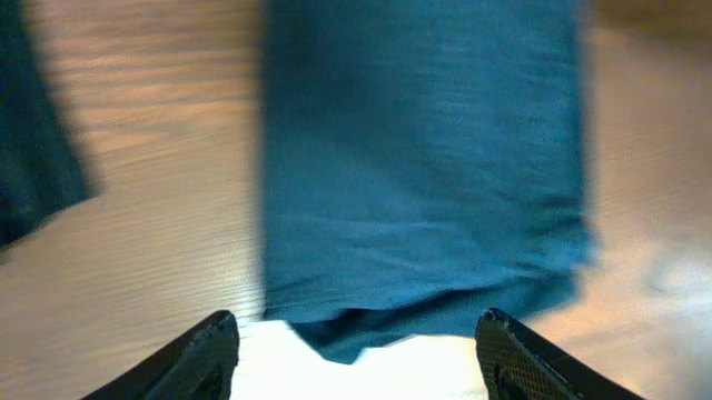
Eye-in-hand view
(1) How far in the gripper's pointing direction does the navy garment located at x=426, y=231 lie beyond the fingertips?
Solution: 16.8 centimetres
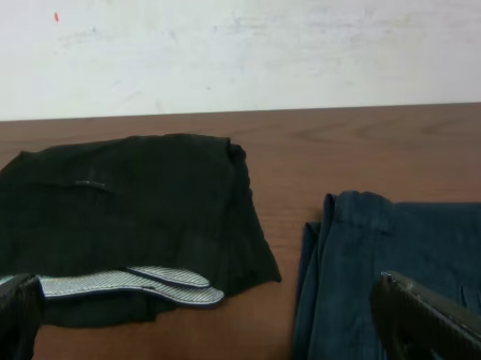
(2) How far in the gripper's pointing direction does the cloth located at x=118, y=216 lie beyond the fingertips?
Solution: 17.3 centimetres
